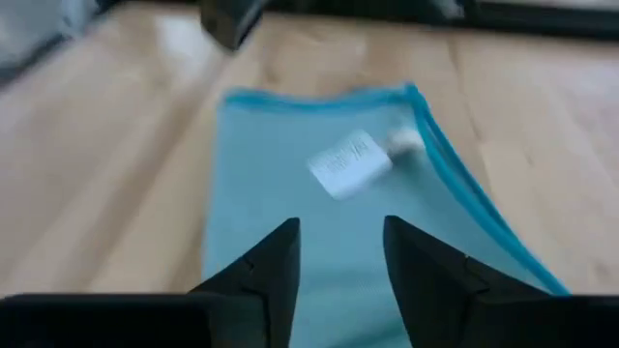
Measured from the camera, the cloth @ (329,202) is 208 millimetres away.
Measured from the camera, the white label @ (349,161) is 233 millimetres away.
Measured from the camera, pixel (193,21) is 383 millimetres away.
Measured from the camera, pixel (456,271) is 67 millimetres away.
Measured from the camera, pixel (508,123) is 268 millimetres away.
Measured from the camera, pixel (73,162) is 225 millimetres away.
Pixel (223,126) lies at roughly 256 millimetres from the camera.
From where the picture was taken, pixel (136,24) is about 373 millimetres away.
